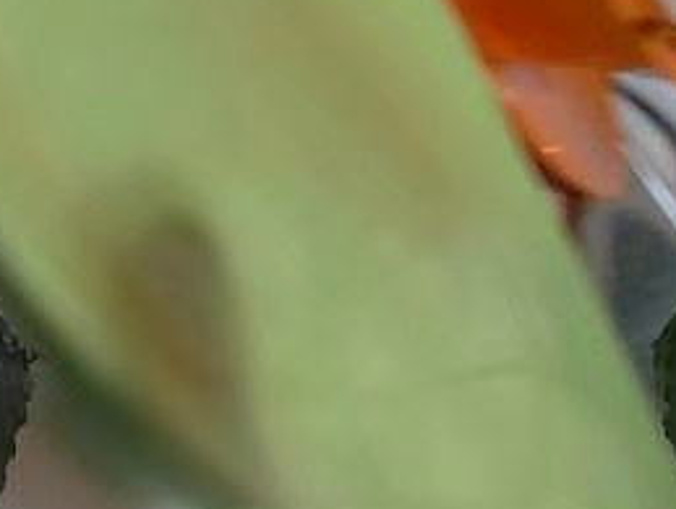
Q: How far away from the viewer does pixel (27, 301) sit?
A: 12.5 cm
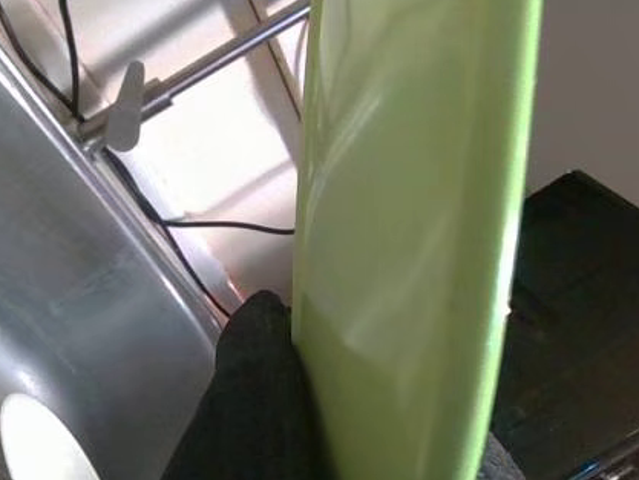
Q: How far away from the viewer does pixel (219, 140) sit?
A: 67.4 cm
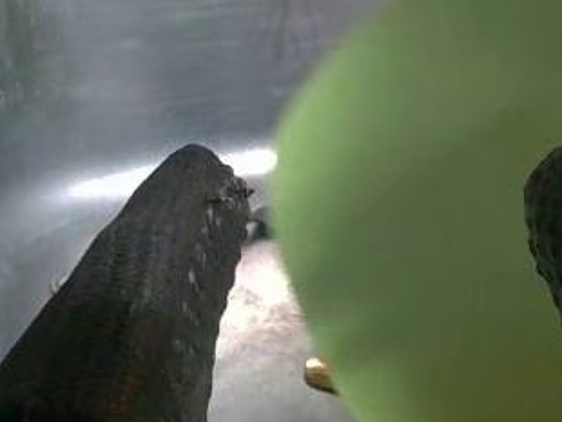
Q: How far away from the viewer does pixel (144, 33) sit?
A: 42.1 cm
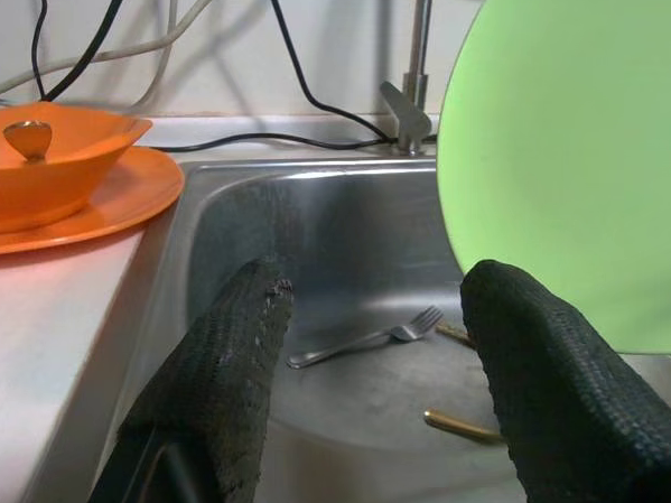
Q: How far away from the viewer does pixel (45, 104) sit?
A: 39.3 cm
